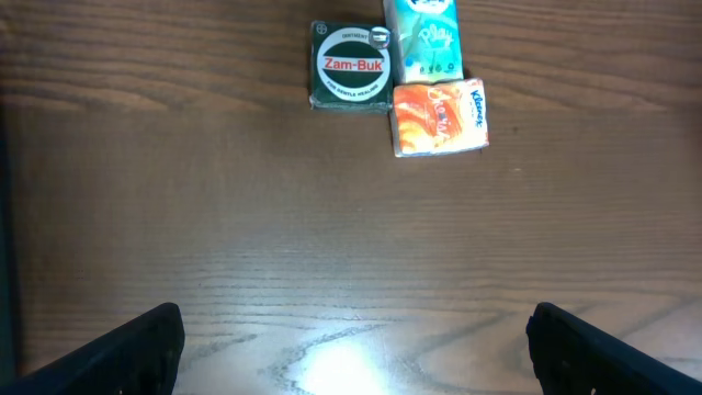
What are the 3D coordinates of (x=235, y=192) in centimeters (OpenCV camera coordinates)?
(-9.5, -0.5, 28.5)

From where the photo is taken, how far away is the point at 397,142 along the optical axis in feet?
0.928

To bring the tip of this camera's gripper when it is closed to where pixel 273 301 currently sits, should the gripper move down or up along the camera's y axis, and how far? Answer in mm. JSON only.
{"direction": "down", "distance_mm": 50}

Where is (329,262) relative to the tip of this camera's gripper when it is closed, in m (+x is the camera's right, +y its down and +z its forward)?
(-0.020, 0.020, 0.201)

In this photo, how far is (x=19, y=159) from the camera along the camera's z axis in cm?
26.6

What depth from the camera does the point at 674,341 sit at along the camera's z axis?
1.110 feet

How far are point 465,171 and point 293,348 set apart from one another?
20.9 cm

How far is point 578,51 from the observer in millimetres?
318

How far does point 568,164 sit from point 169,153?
0.342 meters

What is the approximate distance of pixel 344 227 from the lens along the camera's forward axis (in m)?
0.297

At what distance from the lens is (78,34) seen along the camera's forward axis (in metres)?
0.268

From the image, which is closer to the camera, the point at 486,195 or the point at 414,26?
the point at 414,26

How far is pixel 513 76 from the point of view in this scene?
311 mm

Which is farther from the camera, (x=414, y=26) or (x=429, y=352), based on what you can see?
(x=429, y=352)

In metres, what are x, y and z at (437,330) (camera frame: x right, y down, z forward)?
(0.072, 0.115, 0.309)

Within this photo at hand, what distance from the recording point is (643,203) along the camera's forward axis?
33.0 cm

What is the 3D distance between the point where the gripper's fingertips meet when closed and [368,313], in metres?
0.216

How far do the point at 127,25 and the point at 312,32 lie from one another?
0.472 feet

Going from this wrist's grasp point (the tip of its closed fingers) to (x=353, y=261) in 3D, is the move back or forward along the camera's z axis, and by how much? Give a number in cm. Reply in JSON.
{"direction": "forward", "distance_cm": 20.3}

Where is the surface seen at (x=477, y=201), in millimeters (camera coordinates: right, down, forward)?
(108, 2, 310)

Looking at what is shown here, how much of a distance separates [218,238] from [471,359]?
241 millimetres

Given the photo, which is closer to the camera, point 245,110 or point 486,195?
point 245,110

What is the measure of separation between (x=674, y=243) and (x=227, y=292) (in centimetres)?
41.1

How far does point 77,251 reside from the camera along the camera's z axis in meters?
0.272

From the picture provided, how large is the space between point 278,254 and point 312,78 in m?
0.141
